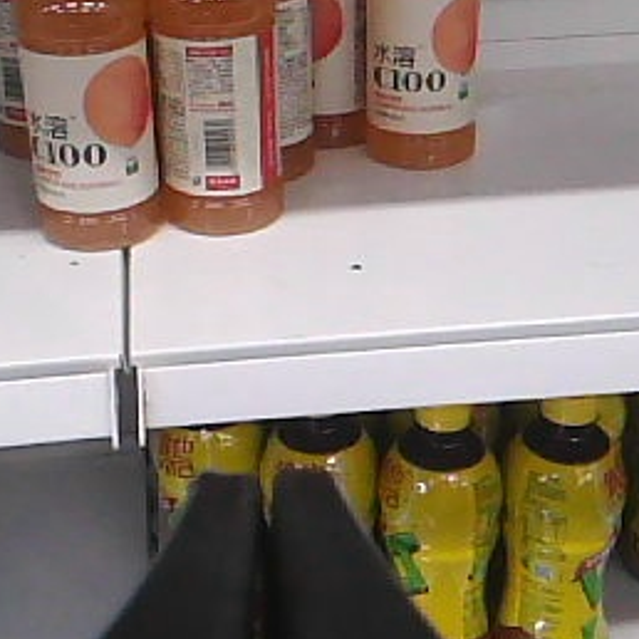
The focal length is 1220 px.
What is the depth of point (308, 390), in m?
0.54
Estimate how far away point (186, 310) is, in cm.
56.5
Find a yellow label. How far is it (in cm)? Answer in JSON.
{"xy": [560, 506], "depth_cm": 66.4}
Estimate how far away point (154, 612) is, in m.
0.09
